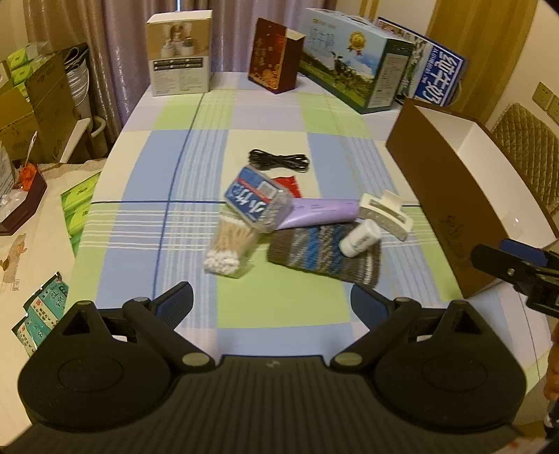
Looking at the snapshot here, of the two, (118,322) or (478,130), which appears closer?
(118,322)

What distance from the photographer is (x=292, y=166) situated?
1.307 ft

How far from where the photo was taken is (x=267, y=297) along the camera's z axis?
0.905ft

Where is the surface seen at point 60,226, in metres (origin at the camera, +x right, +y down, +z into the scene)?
(-0.611, 0.013, 0.566)

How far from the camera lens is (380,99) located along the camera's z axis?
538 millimetres

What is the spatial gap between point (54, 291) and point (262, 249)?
1.766 ft

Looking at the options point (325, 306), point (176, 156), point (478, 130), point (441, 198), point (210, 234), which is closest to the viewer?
point (325, 306)

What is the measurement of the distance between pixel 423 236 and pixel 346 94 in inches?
15.19

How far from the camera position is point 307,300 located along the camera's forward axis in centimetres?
27.8

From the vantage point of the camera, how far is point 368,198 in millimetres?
355

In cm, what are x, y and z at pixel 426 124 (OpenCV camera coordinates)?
(25.0, -15.8, 35.1)

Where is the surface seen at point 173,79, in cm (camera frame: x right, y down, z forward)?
(-21.3, -30.6, 47.2)

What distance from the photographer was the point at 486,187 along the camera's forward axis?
43.9cm

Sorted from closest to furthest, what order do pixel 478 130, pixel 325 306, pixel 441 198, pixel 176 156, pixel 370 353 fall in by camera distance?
pixel 370 353 → pixel 325 306 → pixel 441 198 → pixel 176 156 → pixel 478 130

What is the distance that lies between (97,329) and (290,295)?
0.765 feet

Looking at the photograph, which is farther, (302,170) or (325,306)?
(302,170)

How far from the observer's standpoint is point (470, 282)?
0.924 feet

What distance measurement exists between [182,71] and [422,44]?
592 millimetres

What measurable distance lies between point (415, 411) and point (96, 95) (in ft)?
5.680

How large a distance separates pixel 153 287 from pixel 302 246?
176 millimetres

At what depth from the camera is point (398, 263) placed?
32.2 centimetres

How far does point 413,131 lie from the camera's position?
386 millimetres

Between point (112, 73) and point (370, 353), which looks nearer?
point (370, 353)
